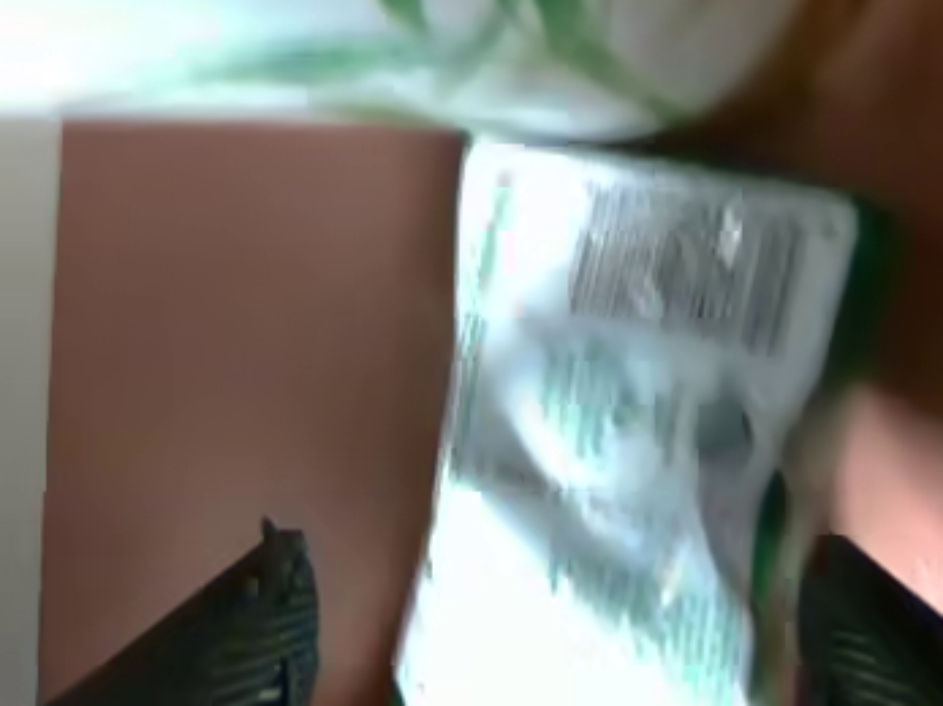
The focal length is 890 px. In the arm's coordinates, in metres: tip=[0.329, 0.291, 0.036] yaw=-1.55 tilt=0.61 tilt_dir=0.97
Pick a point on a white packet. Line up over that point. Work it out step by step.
White packet: at (623, 422)
Going straight down, the gripper lands at: (635, 544)
Offset right in the image: about -0.002 m
Offset up in the image: about 0.016 m
Image right, in the arm's axes = (cos(yaw), sin(yaw)) = (cos(-1.55), sin(-1.55)) = (0.021, -1.000)
Image up, in the arm's axes = (-sin(yaw), cos(yaw)) = (1.000, 0.021)
Move = offset right * image right + offset up * image up = -0.002 * (0.021, -1.000) + 0.016 * (1.000, 0.021) = (0.016, 0.002) m
Target = tip + move = (0.329, 0.291) + (0.016, 0.002) = (0.345, 0.293) m
Distance to move = sqrt(0.016^2 + 0.002^2) = 0.016 m
Lined up before moving (within 0.02 m)? 0.016 < 0.02, so yes
